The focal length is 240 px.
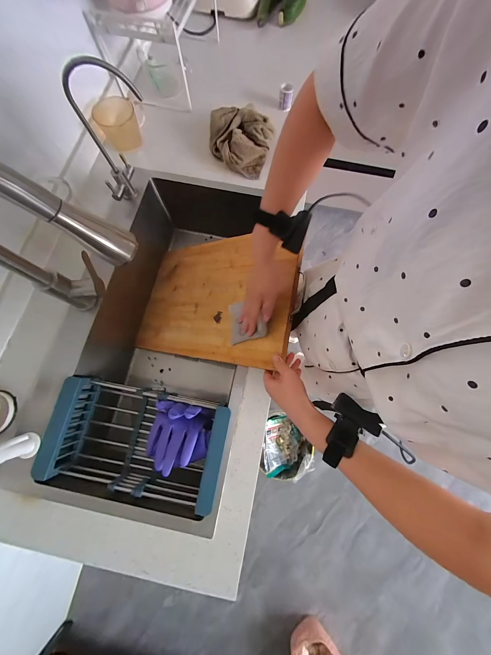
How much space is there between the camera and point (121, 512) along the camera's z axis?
46.6 cm

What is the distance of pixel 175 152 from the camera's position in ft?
2.094

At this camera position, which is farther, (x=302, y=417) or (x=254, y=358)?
(x=254, y=358)

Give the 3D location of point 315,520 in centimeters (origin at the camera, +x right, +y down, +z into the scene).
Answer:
(31.9, 85.4, 110.6)

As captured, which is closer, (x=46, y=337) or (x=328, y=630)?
(x=46, y=337)

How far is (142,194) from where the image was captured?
0.606 meters

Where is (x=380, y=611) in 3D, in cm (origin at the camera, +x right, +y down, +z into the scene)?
(55.7, 115.7, 102.8)

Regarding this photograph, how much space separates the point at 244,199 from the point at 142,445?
2.146 ft

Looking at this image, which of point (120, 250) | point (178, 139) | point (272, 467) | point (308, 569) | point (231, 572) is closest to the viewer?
point (120, 250)

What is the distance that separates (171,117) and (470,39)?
777 mm

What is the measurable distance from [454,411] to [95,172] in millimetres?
807

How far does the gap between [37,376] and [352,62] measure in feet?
2.391

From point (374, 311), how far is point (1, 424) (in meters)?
0.682

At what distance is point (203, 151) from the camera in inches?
25.57

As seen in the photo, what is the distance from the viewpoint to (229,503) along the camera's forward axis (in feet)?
1.546

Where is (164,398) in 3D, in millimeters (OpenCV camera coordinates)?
(-170, 146, 522)

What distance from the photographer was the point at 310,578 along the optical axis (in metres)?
1.050

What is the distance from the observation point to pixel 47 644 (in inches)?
37.29

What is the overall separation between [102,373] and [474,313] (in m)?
0.887

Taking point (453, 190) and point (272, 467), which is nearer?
point (453, 190)

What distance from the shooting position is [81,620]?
103.2 centimetres

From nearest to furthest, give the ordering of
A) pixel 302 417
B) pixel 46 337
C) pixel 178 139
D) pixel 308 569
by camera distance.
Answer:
pixel 302 417
pixel 46 337
pixel 178 139
pixel 308 569

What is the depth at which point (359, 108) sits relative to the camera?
0.744 feet
